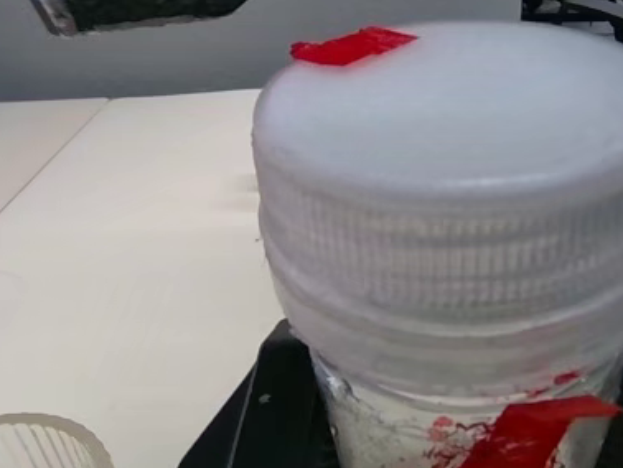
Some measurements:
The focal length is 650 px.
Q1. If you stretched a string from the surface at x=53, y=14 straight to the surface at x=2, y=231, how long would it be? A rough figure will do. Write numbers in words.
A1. seventeen inches

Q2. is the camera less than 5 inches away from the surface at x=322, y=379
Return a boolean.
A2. true

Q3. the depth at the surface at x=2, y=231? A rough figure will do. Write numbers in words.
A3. eighteen inches

